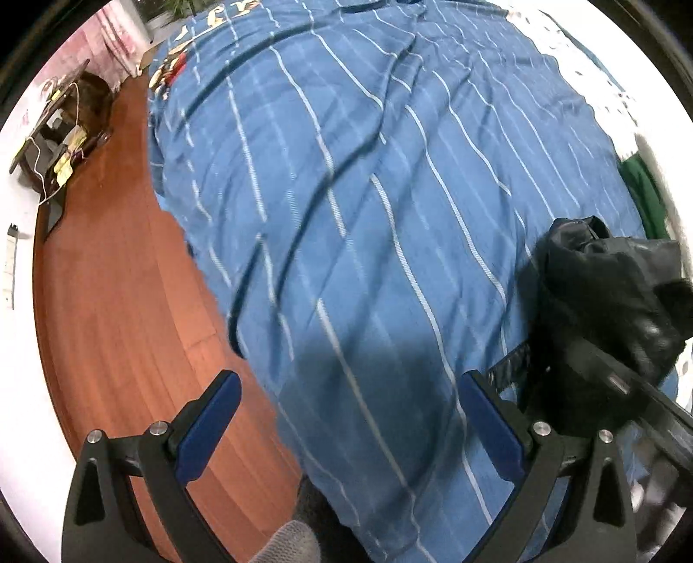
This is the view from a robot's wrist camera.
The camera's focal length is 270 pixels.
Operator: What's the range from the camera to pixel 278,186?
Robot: 0.171 m.
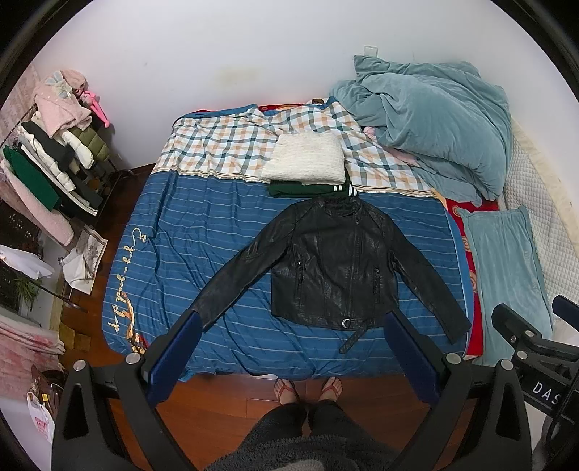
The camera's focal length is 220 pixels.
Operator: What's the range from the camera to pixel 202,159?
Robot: 1.100 m.
